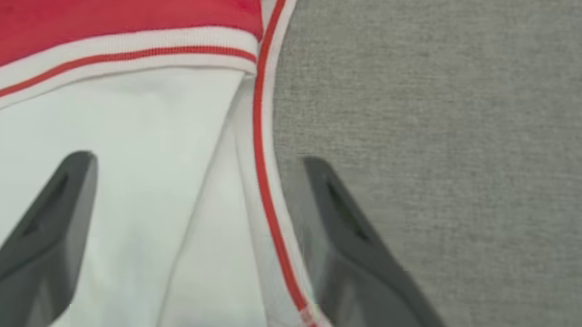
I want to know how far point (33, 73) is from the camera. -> 17.5 cm.
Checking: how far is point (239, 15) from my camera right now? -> 17.6 cm.
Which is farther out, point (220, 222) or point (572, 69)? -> Point (572, 69).
